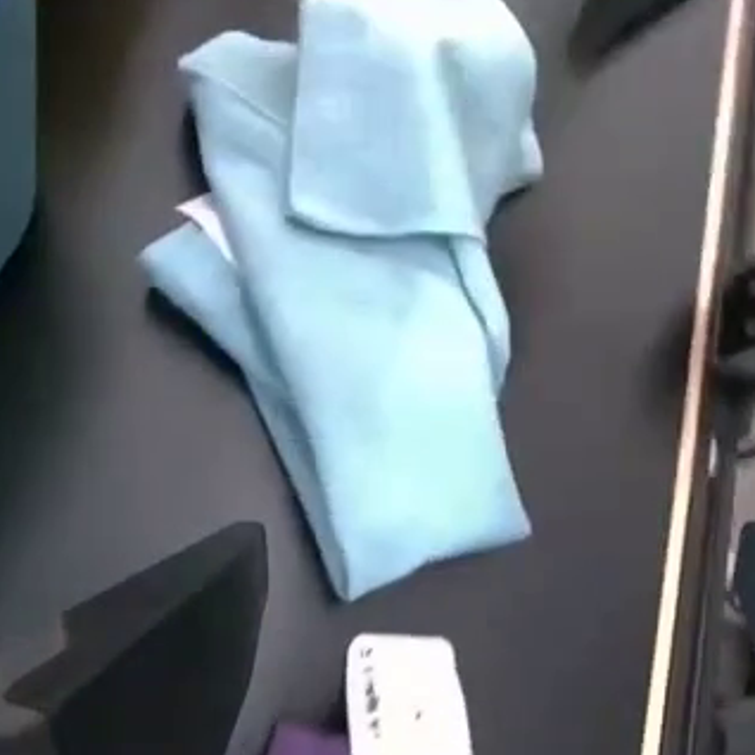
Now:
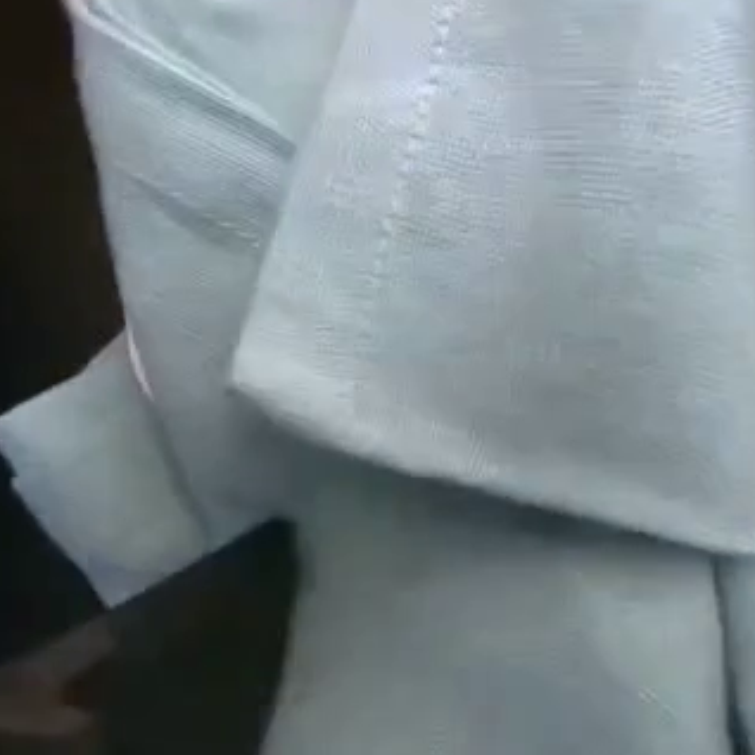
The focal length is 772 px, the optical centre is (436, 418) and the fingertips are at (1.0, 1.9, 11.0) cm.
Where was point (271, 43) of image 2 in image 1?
[270, 87]
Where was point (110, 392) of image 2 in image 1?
[193, 234]
